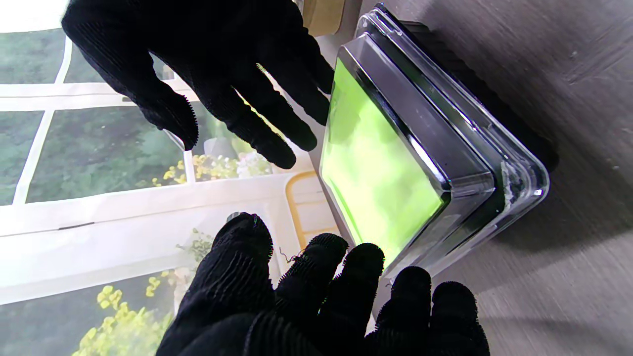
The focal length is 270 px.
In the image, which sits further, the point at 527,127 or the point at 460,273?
the point at 460,273

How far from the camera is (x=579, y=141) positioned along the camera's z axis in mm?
113

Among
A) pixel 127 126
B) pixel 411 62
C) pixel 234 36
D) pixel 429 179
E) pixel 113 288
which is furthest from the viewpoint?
pixel 127 126

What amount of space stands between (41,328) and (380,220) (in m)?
0.364

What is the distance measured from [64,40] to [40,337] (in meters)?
0.612

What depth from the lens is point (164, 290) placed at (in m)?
0.323

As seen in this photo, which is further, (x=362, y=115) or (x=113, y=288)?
(x=113, y=288)

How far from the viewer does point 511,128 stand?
0.122 metres

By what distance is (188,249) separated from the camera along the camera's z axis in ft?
1.162

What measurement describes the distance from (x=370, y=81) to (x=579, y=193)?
10.8cm

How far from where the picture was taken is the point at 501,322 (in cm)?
16.9

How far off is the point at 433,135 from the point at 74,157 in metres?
0.485

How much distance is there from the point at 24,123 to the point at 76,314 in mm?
335

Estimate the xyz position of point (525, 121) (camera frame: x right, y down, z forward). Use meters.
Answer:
(0.106, -0.033, 0.132)

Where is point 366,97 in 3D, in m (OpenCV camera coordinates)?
(0.031, -0.050, 0.146)

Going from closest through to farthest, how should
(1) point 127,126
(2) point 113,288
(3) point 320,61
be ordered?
(3) point 320,61 → (2) point 113,288 → (1) point 127,126

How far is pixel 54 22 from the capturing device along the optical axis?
59.5cm

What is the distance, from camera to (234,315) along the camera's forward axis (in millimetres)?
61

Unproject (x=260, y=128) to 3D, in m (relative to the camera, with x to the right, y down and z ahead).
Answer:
(-0.036, -0.044, 0.197)

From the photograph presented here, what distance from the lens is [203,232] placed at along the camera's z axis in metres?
0.370

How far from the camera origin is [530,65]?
0.124 meters

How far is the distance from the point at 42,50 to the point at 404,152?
2.520 feet
